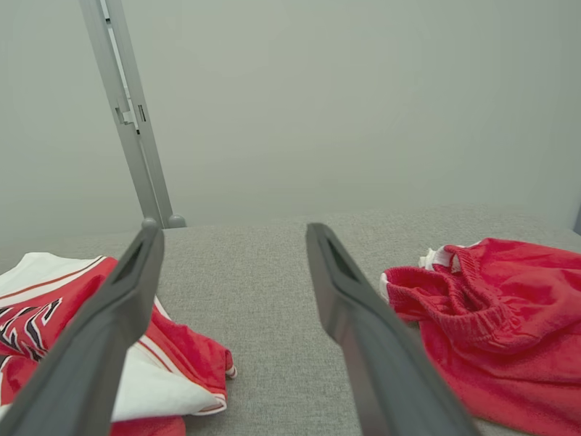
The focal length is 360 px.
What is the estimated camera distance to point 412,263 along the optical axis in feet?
1.245

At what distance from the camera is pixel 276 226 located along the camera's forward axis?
482mm

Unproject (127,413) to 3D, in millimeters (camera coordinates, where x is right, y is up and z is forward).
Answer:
(-83, -101, 172)

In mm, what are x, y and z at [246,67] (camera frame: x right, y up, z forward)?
(-86, 300, 694)

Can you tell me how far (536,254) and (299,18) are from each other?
558 mm

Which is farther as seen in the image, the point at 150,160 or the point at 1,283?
the point at 150,160

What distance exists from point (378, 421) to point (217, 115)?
0.727 metres

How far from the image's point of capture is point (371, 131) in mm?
783

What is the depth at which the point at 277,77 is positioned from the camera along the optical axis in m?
0.710

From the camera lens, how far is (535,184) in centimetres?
88.3

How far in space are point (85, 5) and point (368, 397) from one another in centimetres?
80.2

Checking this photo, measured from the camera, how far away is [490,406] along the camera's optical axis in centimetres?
23.5

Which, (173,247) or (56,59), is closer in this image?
(173,247)

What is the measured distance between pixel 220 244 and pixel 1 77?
0.649 m

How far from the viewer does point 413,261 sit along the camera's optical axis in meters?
0.382

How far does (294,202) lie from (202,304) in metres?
0.531

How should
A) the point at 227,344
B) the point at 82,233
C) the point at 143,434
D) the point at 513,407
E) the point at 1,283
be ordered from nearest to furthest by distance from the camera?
the point at 143,434, the point at 513,407, the point at 227,344, the point at 1,283, the point at 82,233

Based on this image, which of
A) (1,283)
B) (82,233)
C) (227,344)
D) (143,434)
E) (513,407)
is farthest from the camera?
(82,233)

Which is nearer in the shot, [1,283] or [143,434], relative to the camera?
[143,434]

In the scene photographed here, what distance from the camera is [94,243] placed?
46.9cm

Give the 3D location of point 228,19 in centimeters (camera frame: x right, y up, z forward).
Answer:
(-11.6, 37.8, 65.1)

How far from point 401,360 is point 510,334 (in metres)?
0.196

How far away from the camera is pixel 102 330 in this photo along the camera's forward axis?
2.64 inches
